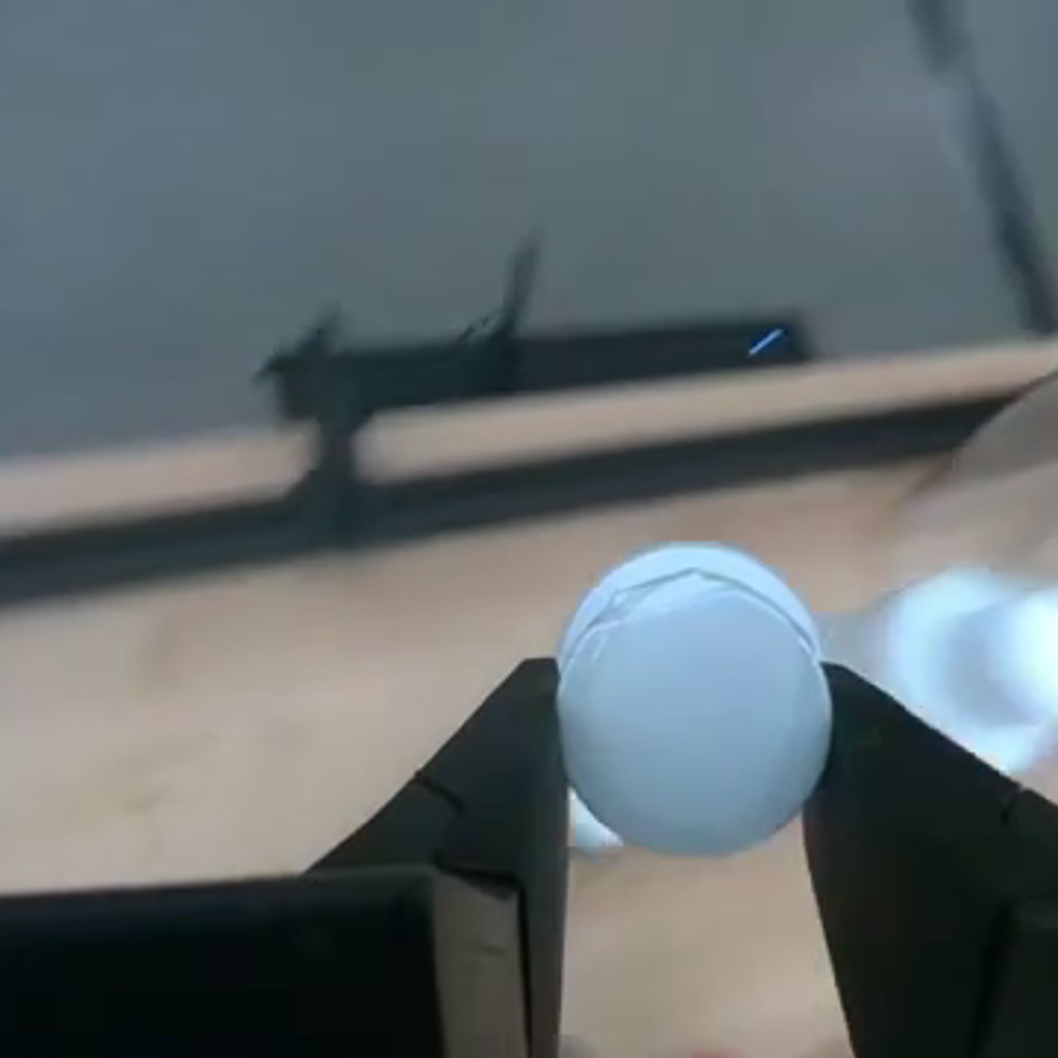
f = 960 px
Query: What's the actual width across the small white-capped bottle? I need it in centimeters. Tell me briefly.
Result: It's about 2.5 centimetres across.
